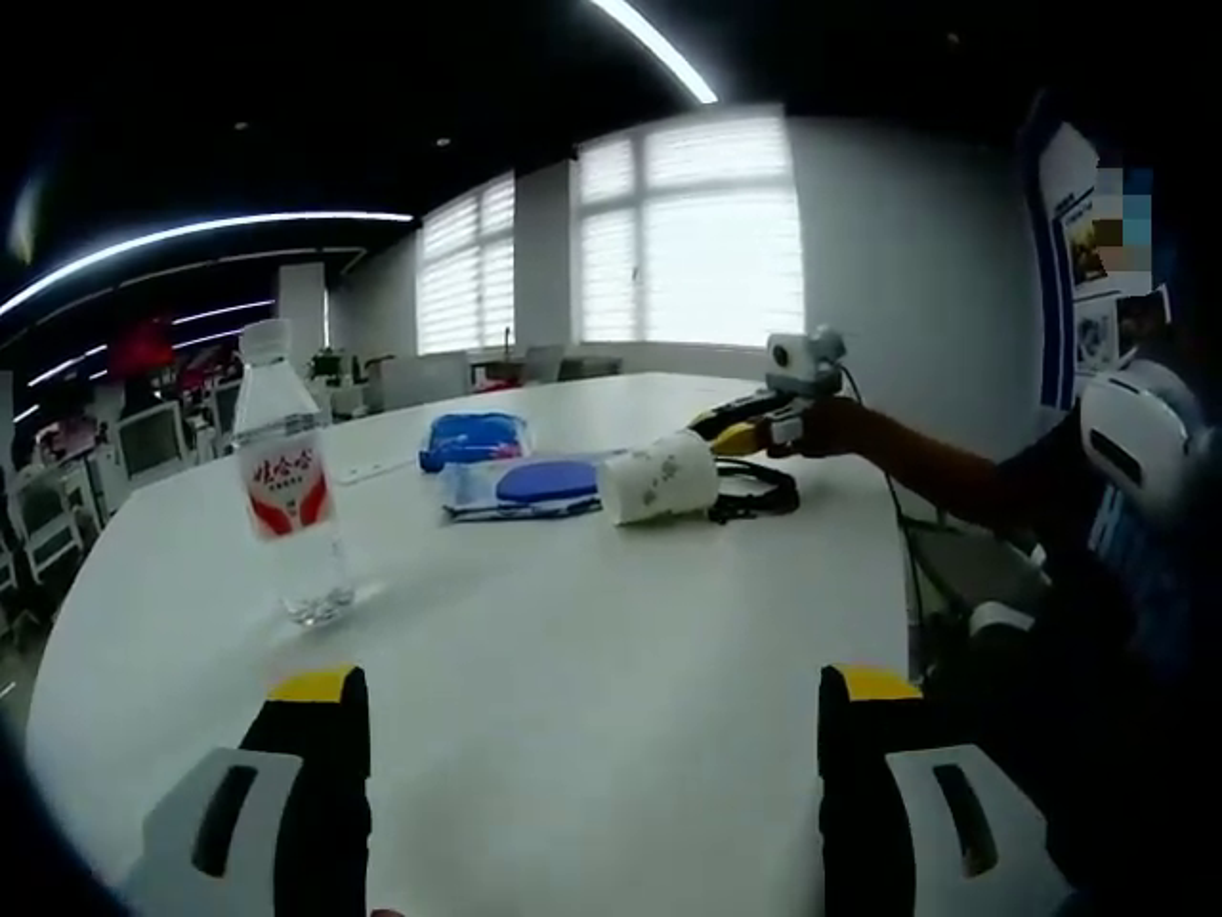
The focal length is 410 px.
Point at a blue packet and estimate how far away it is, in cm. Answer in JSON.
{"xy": [461, 438], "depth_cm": 49.0}
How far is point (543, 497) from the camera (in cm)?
36.9
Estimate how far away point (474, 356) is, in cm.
359.8
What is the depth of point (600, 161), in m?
2.370
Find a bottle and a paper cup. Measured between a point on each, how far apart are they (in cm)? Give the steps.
Bottle: pixel (277, 419), depth ≈ 15.2 cm
Paper cup: pixel (663, 478), depth ≈ 30.7 cm
Gap across the image ≈ 21.1 cm
Depth gap = 30.7 − 15.2 = 15.5 cm
Distance = √(gap across the image² + depth gap²) = √(21.1² + 15.5²) = 26.2 cm
